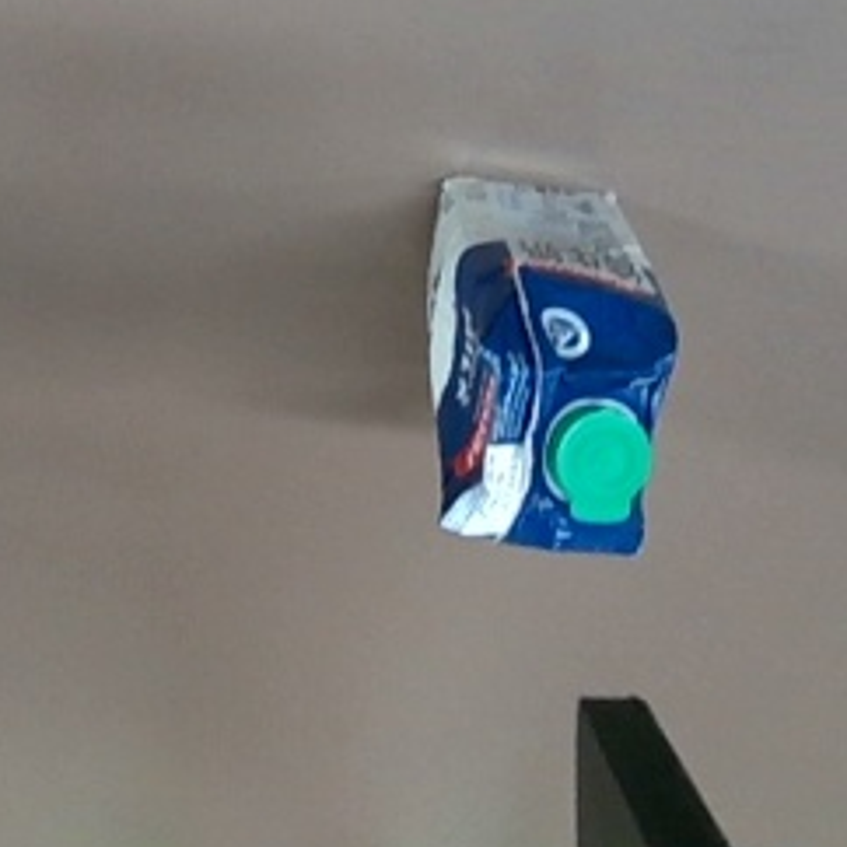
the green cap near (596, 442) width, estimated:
3.2 cm.
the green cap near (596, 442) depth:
41.3 cm.
